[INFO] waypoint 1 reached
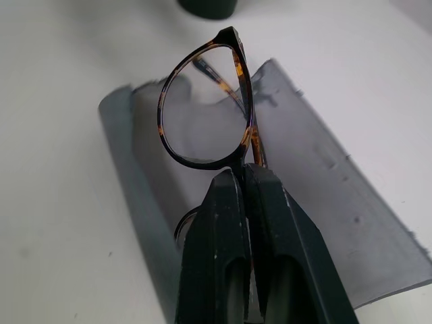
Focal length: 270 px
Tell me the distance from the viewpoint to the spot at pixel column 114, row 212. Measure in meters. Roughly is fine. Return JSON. {"answer_m": 0.14}
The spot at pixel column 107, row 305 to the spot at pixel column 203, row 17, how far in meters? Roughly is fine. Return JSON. {"answer_m": 0.24}
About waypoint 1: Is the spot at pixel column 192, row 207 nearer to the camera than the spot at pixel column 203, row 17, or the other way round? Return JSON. {"answer": "spot at pixel column 192, row 207"}
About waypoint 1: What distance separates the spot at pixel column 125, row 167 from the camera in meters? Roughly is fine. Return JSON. {"answer_m": 0.15}
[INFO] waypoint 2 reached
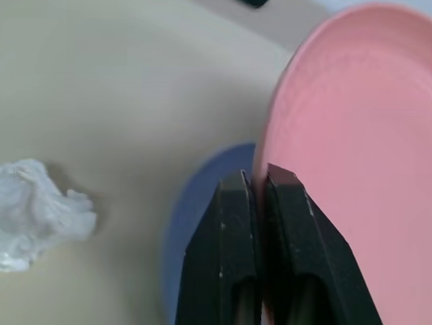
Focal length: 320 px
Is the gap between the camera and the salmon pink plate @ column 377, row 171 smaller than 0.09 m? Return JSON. {"answer": false}
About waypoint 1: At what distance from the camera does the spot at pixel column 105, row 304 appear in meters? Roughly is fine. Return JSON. {"answer_m": 0.11}
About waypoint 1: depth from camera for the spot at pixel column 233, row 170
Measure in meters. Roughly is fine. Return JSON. {"answer_m": 0.10}
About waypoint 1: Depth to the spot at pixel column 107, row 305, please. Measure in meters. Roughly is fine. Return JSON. {"answer_m": 0.11}
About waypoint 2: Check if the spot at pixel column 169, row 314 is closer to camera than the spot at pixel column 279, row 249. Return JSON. {"answer": false}
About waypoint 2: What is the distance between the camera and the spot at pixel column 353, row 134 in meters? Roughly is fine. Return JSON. {"answer_m": 0.14}
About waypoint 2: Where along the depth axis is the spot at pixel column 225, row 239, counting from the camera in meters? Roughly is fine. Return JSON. {"answer_m": 0.06}
